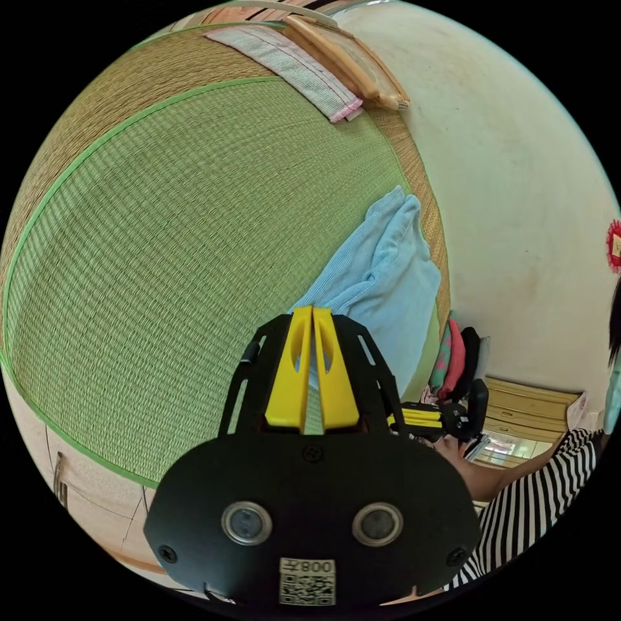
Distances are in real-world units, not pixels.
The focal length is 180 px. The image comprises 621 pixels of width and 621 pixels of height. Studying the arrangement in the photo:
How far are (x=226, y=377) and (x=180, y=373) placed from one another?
0.052 m

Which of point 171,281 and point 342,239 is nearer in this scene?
point 171,281

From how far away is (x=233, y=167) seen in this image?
146 millimetres

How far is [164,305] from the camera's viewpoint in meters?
0.132

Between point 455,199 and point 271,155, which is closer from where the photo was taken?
point 271,155

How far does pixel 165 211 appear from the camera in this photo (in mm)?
115

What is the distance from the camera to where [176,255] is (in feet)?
0.434

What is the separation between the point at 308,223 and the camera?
22.8 centimetres

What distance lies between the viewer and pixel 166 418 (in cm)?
13.4

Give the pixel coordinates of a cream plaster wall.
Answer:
(518, 195)

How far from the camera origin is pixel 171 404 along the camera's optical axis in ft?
0.457

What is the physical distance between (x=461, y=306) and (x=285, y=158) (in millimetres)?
1271

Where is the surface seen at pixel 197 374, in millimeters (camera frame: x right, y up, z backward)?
(-121, -61, -160)

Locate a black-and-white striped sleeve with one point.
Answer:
(543, 498)

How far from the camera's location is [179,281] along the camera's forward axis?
139mm

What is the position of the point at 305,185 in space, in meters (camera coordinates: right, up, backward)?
(-0.013, 0.179, -0.213)

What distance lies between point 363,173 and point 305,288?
26.8 centimetres

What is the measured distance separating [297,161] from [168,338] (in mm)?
265

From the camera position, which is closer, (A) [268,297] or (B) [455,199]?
(A) [268,297]
